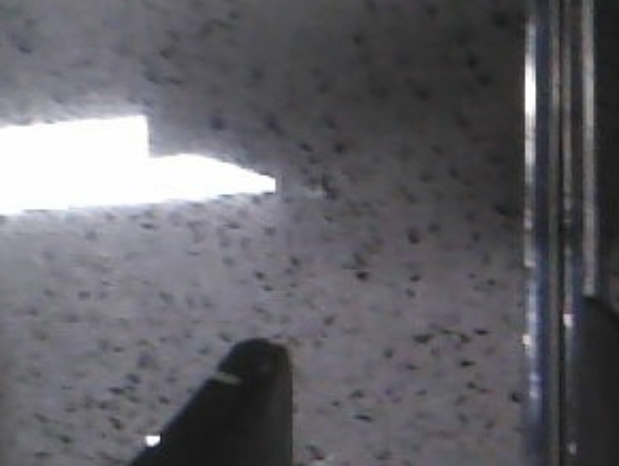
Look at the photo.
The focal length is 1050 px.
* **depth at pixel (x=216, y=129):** 17.5 cm
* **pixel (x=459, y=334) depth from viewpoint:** 18.3 cm
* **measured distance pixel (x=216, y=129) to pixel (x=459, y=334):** 5.5 cm
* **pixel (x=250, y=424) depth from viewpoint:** 9.6 cm
